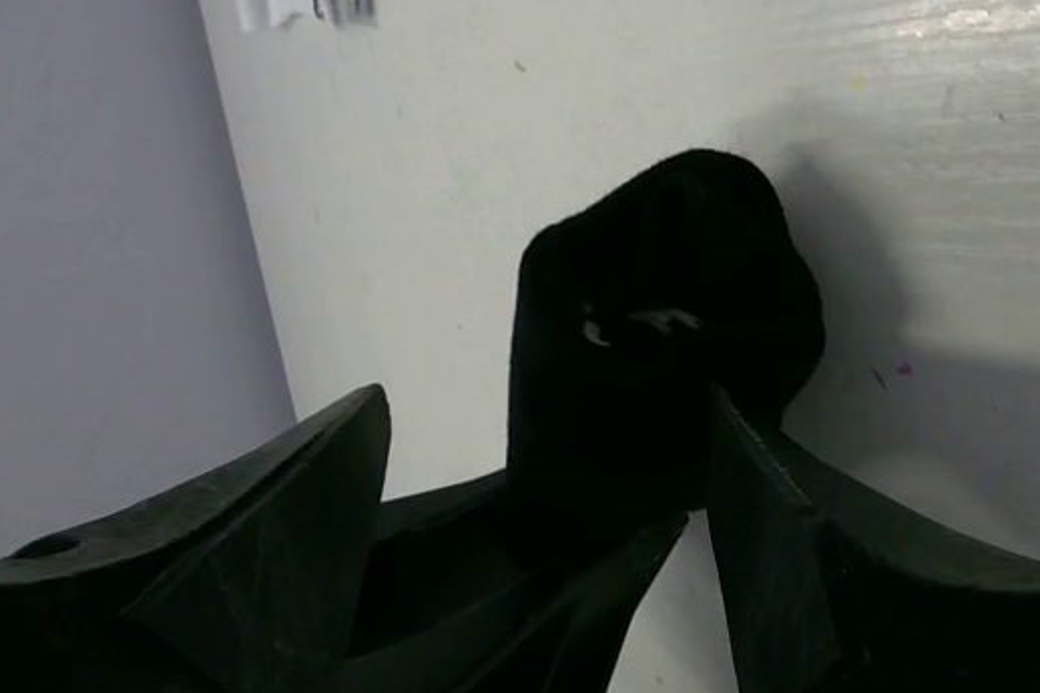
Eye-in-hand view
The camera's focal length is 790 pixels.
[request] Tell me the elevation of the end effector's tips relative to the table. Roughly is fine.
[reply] 58 millimeters
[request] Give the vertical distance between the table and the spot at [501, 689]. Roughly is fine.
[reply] 72 millimeters
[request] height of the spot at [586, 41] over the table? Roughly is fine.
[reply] 0 millimeters
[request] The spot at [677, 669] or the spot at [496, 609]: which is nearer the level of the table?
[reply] The spot at [677, 669]
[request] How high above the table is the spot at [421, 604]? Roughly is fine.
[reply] 82 millimeters
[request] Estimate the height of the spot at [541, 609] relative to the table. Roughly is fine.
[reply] 59 millimeters
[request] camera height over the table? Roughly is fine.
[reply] 123 millimeters
